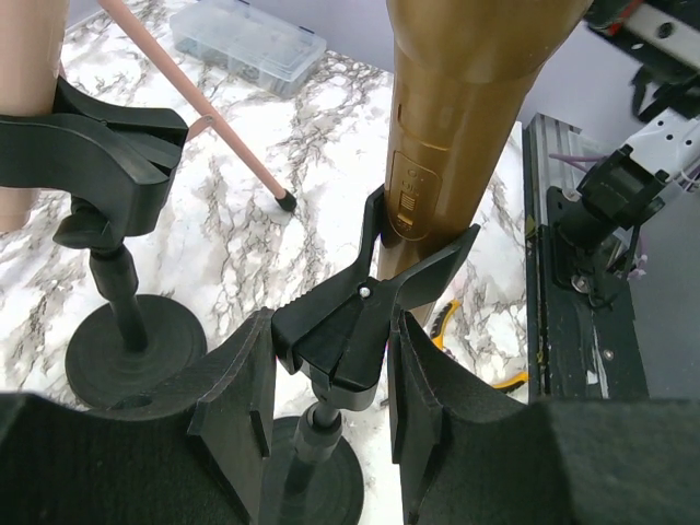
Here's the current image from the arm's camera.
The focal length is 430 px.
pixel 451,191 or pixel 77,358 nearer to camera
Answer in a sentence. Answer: Pixel 451,191 sits closer.
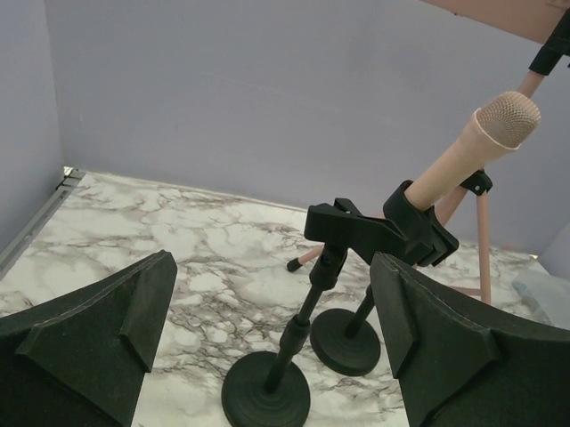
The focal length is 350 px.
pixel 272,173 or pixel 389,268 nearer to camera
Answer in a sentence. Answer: Pixel 389,268 sits closer.
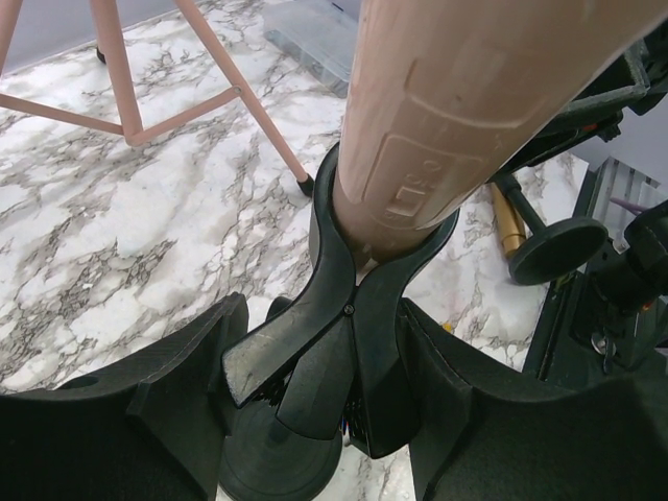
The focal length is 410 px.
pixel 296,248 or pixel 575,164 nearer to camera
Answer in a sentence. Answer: Pixel 296,248 sits closer.
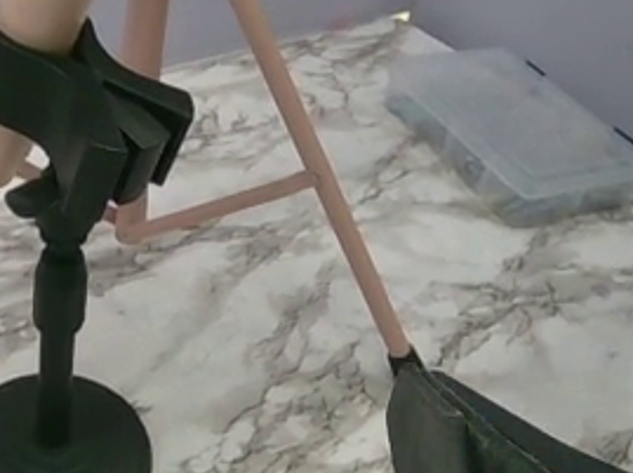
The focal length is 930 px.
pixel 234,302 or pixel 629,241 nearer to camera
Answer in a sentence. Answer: Pixel 234,302 sits closer.
